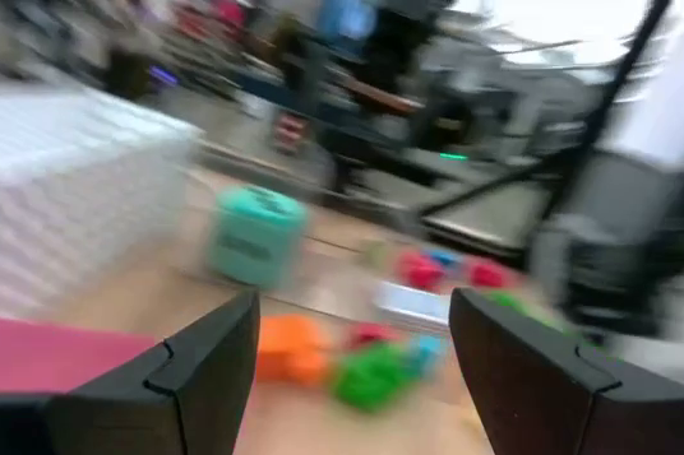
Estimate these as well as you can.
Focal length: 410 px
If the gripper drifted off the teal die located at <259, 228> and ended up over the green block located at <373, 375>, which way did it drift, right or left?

Right

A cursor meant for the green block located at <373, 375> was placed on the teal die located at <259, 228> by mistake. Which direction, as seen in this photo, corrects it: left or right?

Right

